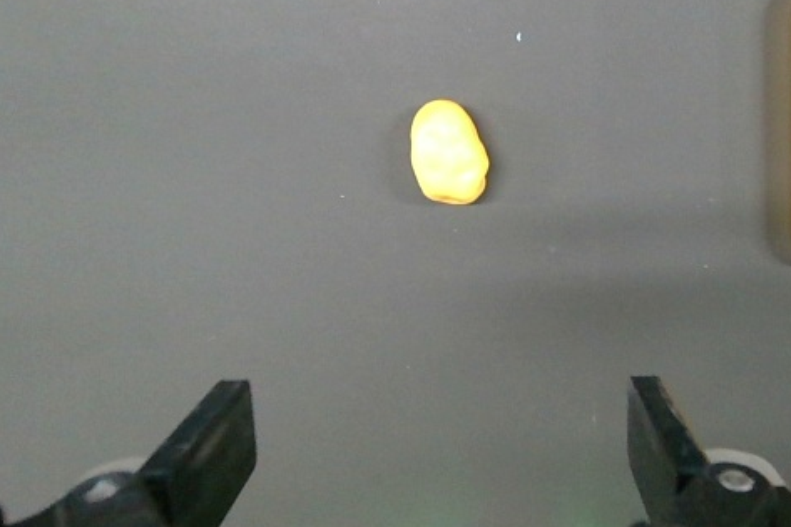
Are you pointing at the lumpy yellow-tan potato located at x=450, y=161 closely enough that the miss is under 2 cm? Nope.
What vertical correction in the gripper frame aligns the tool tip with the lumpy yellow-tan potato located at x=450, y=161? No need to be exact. Up 4 cm.
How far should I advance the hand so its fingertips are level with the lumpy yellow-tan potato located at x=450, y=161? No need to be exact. 40 cm.
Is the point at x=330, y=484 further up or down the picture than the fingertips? Down.
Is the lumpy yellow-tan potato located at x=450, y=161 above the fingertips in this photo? Yep.
